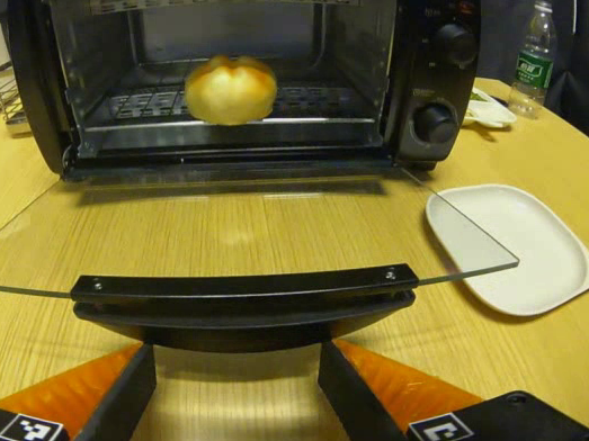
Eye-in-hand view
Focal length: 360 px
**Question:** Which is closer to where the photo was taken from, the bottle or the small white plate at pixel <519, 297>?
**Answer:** small white plate

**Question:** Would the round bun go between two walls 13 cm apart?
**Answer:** yes

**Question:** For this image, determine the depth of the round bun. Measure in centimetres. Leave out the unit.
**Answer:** 23.1

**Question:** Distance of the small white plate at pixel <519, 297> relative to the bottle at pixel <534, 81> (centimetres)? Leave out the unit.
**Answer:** 41.6

